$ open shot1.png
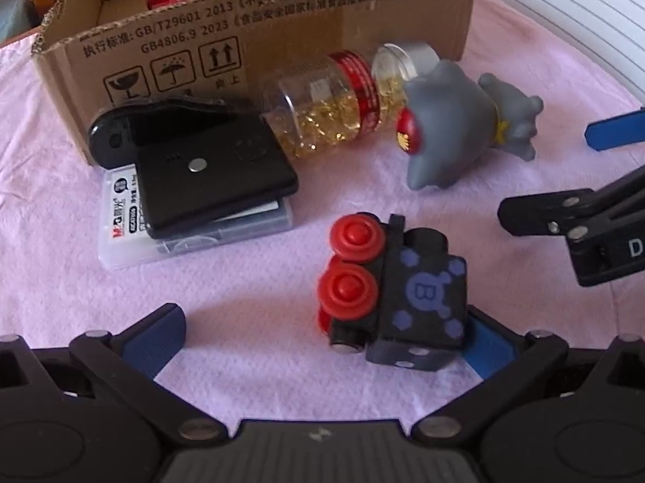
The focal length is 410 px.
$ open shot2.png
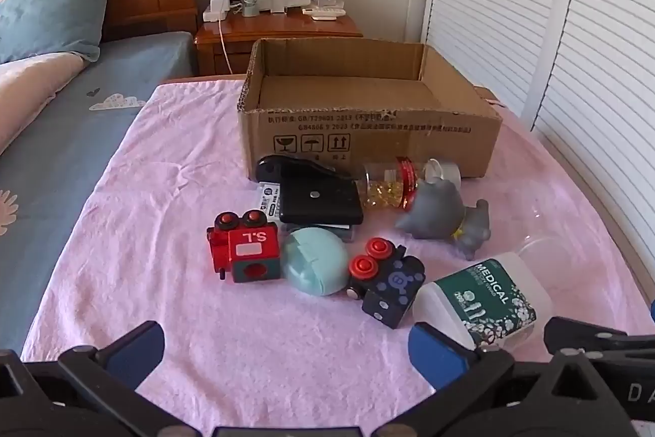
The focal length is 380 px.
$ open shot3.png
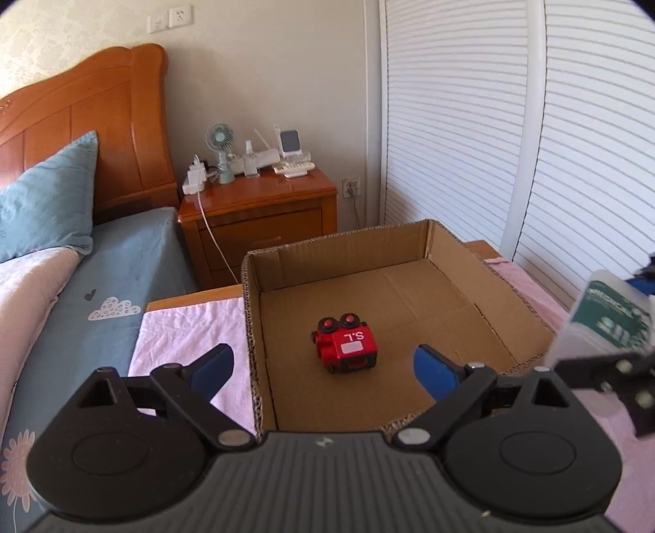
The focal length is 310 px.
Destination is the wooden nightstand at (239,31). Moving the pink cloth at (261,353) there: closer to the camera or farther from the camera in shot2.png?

farther

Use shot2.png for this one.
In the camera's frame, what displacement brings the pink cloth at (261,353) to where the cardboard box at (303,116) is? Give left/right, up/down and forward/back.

1.2 in right, 7.0 in up and 2.8 in forward

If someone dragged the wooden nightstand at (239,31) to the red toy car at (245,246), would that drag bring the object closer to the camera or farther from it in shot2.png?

closer

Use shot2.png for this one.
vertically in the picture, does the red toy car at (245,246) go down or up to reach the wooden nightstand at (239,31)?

up

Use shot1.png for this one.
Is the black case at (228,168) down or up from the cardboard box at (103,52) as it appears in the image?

down

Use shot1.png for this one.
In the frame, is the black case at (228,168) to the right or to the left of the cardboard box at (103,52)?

right

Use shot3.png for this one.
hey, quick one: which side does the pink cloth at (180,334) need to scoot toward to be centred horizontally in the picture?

right

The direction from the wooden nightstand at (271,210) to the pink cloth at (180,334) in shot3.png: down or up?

down

